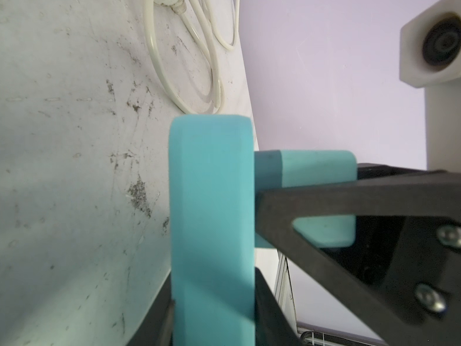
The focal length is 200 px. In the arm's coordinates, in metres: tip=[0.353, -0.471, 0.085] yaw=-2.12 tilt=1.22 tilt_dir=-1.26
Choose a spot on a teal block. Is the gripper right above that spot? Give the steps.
Teal block: at (212, 141)
Spot straight below the gripper: (122, 272)
Offset right in the picture ≈ -0.037 m (as if seen from straight overhead; perspective puts the point's pixel right of the landing spot)
Offset up in the picture ≈ 0.049 m
Picture right, in the arm's axes = (cos(yaw), sin(yaw)) = (cos(-2.12), sin(-2.12)) = (-0.522, -0.853)
Picture up, in the arm's axes = (-sin(yaw), cos(yaw)) = (0.853, -0.522)
Move = offset right · picture right + offset up · picture up = -0.037 · (-0.522, -0.853) + 0.049 · (0.853, -0.522) = (0.061, 0.006) m
Target = tip + move = (0.353, -0.471) + (0.061, 0.006) = (0.414, -0.465) m
Length of the move = √(0.061² + 0.006²) = 0.061 m
Lined up (within 0.02 m)? 0.061 ≥ 0.02, so no
